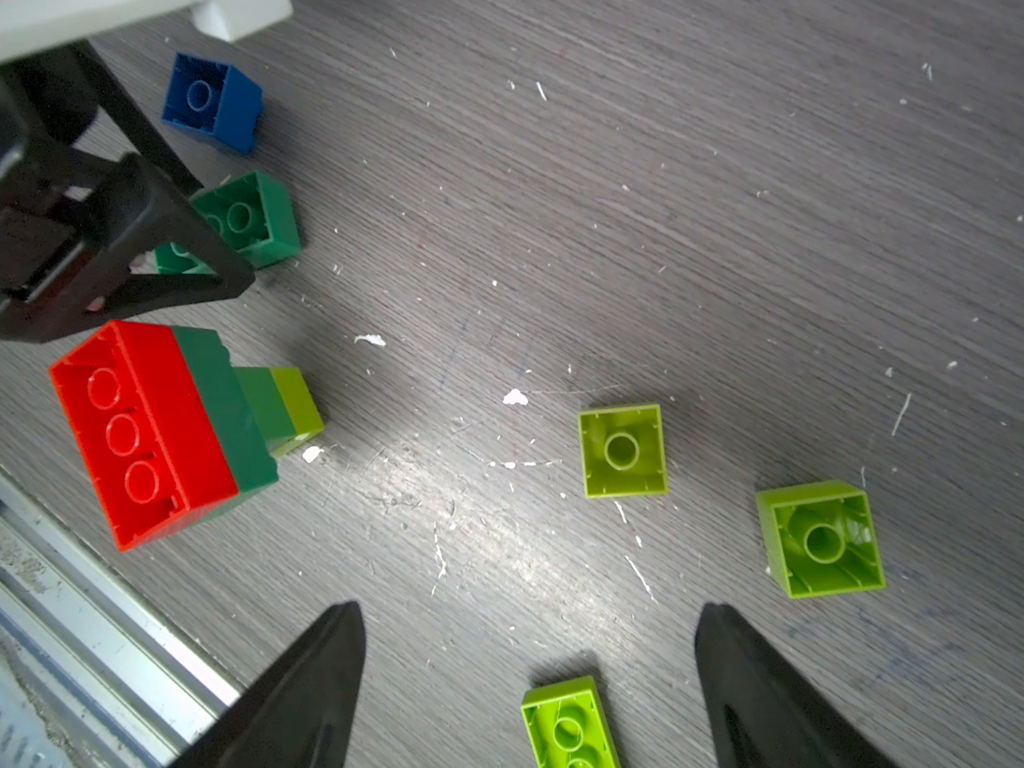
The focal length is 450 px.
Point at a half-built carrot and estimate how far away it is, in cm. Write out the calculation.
Pixel: (162, 430)
Endpoints: (156, 325), (229, 508)
Size in pixels = sqrt((229 - 156)^2 + (508 - 325)^2) = 197 px
True size: about 6.5 cm
Distance from the camera = focal length * true size / size in pixels = 450 * 6.5 / 197 = 14.8 cm
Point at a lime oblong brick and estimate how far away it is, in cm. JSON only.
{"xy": [567, 723], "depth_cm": 19.2}
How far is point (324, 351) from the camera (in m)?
0.221
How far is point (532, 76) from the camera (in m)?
0.202
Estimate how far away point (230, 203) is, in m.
0.211
